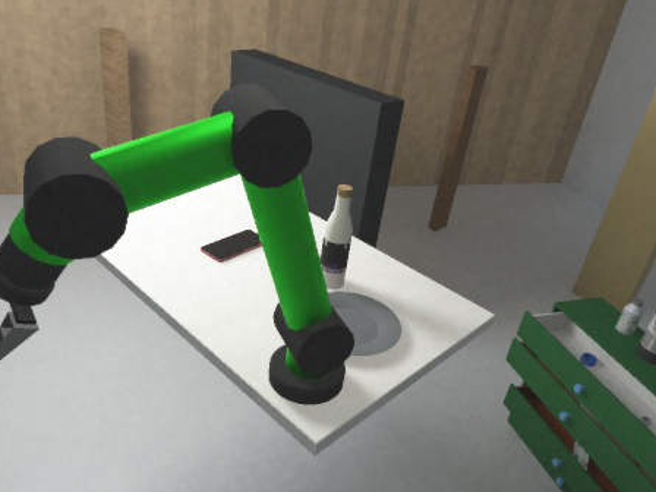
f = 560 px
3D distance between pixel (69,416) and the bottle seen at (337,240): 1.4 m.
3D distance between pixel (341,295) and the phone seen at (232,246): 0.3 m.
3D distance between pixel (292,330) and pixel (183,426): 1.3 m.
